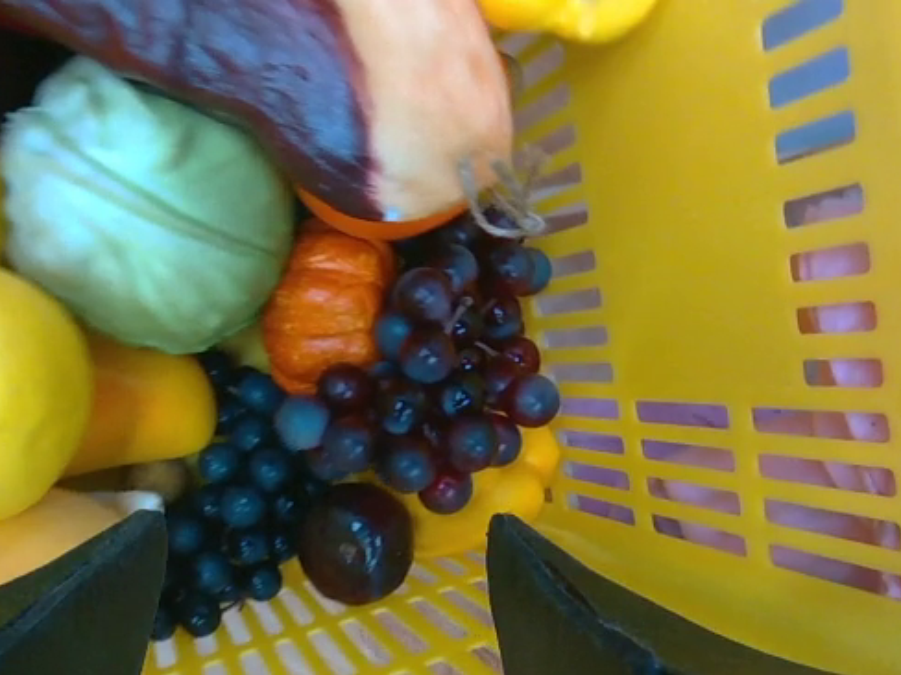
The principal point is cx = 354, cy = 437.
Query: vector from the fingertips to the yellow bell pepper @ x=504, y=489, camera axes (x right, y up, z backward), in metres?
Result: (0.067, -0.001, -0.143)
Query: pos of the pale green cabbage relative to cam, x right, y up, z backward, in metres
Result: (-0.061, 0.067, -0.211)
